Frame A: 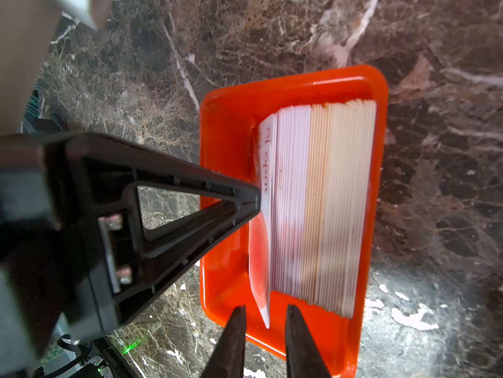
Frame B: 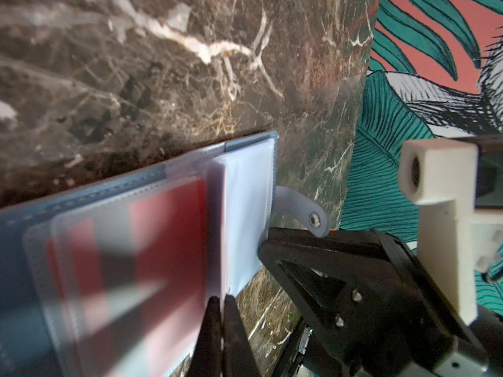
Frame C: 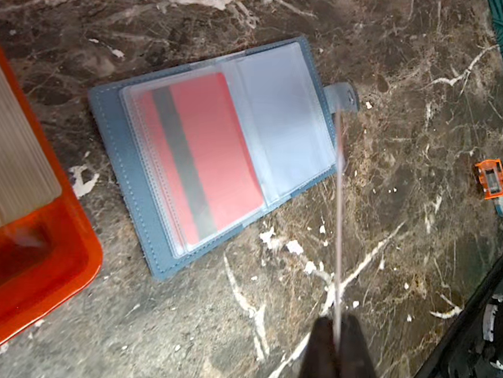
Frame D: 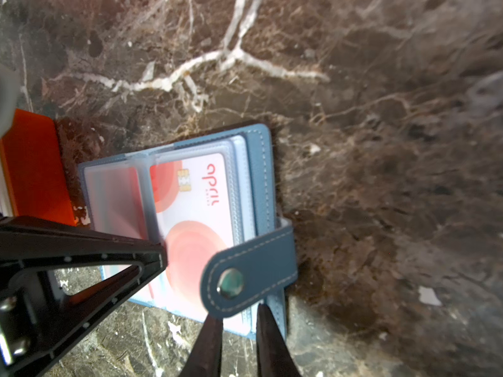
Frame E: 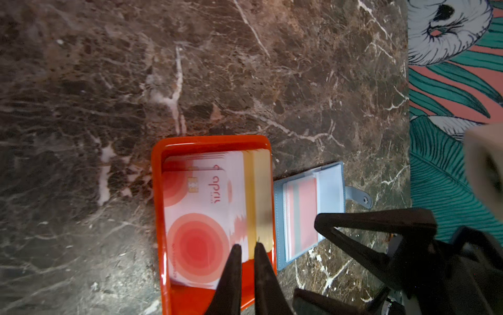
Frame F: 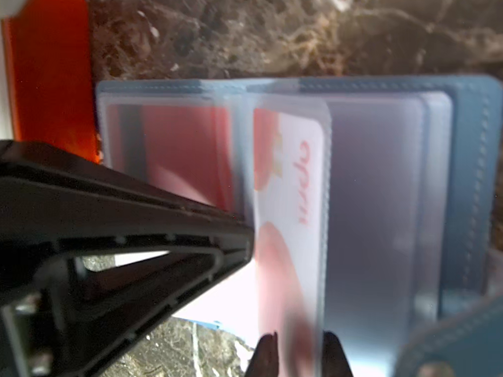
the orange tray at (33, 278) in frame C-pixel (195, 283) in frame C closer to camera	The orange tray at (33, 278) in frame C.
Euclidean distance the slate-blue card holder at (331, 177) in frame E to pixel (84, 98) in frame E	29.2 cm.
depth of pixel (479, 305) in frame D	7.8 cm.
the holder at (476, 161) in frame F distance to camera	7.7 cm.
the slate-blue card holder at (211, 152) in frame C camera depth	24.9 cm.
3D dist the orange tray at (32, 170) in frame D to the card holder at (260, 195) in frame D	19.0 cm.
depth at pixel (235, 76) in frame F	13.0 cm.
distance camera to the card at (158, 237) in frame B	8.4 cm.
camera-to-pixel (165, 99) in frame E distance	14.8 cm.
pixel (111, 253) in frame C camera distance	23.3 cm.
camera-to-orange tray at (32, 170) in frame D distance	15.9 cm.
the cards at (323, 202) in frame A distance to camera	9.1 cm.
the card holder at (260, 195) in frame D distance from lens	10.0 cm.
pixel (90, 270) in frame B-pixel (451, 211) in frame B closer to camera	Pixel (90, 270) in frame B.
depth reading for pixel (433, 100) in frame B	47.3 cm.
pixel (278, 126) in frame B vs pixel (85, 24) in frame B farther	Pixel (278, 126) in frame B.
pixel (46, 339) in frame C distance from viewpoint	22.0 cm.
